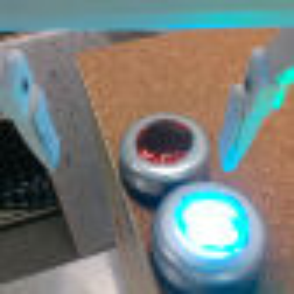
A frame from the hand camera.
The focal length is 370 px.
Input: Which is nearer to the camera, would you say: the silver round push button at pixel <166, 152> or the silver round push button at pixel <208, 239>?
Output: silver round push button at pixel <208, 239>
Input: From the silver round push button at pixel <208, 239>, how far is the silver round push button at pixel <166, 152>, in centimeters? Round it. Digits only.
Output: 7
